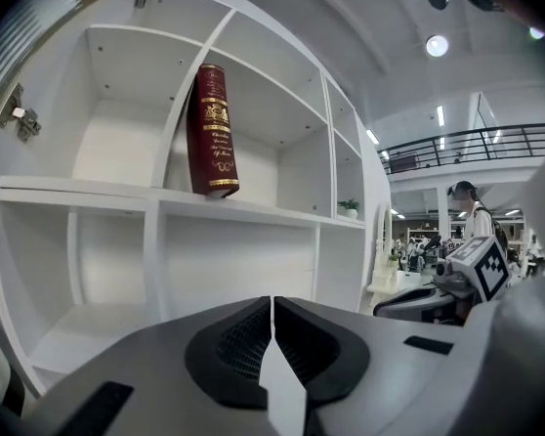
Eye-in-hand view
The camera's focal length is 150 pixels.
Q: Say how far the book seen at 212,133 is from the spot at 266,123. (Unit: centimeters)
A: 33.6 cm.
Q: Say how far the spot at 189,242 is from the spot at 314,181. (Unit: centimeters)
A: 43.7 cm.
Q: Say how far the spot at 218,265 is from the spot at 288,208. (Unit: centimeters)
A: 31.8 cm.
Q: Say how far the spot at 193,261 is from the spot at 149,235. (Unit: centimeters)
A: 31.2 cm.
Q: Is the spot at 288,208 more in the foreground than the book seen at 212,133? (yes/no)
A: No.
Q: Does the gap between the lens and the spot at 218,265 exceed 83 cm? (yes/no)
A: No.
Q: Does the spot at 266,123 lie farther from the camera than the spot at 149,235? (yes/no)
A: Yes.
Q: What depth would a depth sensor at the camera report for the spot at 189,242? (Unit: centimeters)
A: 41.8 cm.
